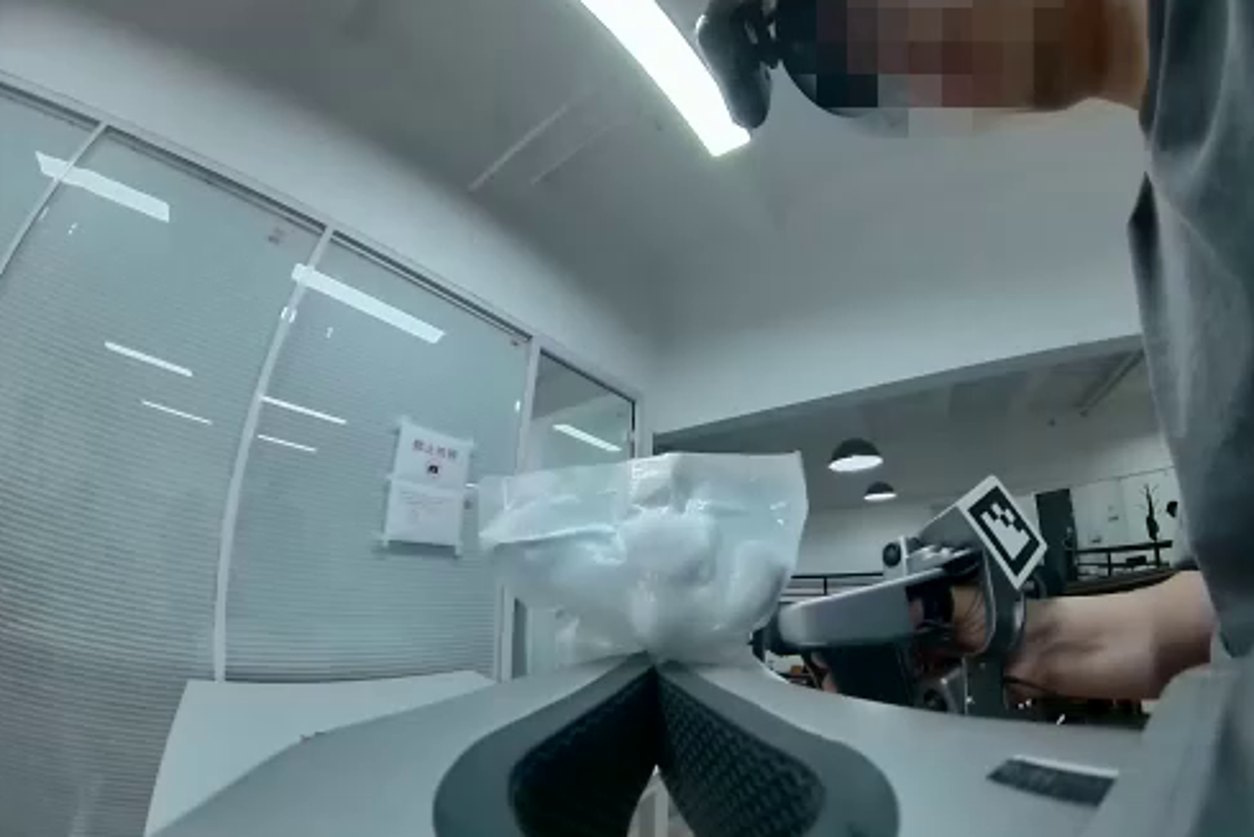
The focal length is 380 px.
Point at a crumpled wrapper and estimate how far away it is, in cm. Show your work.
Position in the image: (651, 549)
Edge pixels: (487, 559), (797, 559)
Size in the image = 797 - 487 = 310 px
Actual size: about 9.4 cm
Distance = focal length * actual size / size in the image = 380 * 9.4 / 310 = 11.5 cm
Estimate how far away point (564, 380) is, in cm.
215.9
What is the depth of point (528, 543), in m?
0.108
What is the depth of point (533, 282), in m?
2.013
